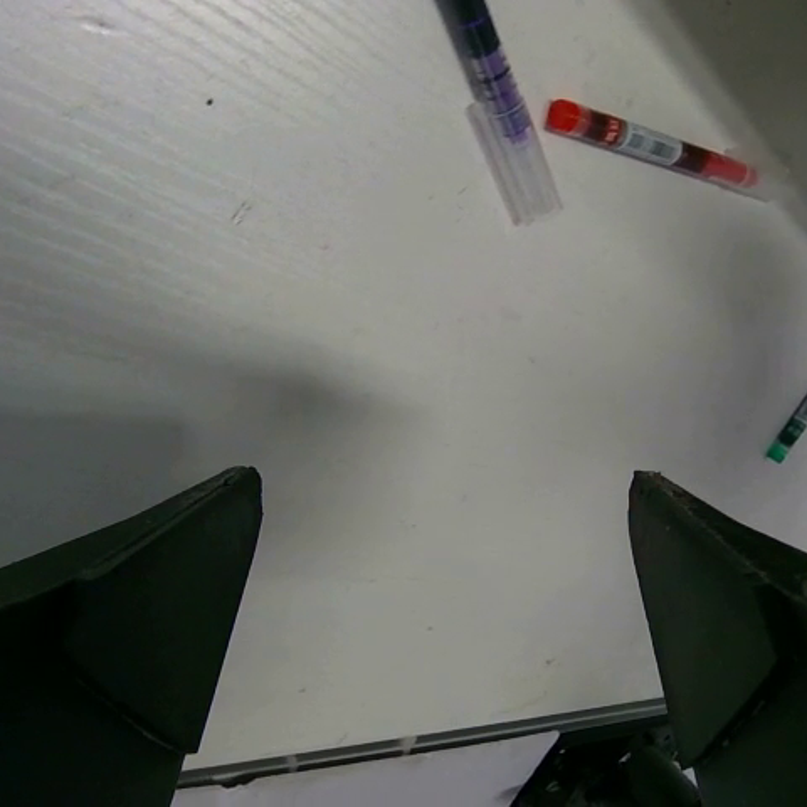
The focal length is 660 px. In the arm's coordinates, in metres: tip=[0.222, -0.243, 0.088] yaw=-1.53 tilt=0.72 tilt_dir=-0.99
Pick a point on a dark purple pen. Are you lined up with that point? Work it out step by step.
Dark purple pen: pixel (503, 105)
Spot straight below the gripper: (302, 365)
Error right in the picture ~ 0.067 m
Error up in the picture ~ 0.069 m
Picture right, in the arm's axes = (cos(yaw), sin(yaw)) = (cos(-1.53), sin(-1.53)) = (0.041, -0.999)
Picture up, in the arm's axes = (-sin(yaw), cos(yaw)) = (0.999, 0.041)
Move = error right * picture right + error up * picture up = 0.067 * (0.041, -0.999) + 0.069 * (0.999, 0.041) = (0.072, -0.064) m
New position = tip + move = (0.222, -0.243) + (0.072, -0.064) = (0.294, -0.307) m
Length of the move = sqrt(0.072**2 + (-0.064)**2) = 0.096 m
Lined up (within 0.02 m)? 0.096 >= 0.02, so no
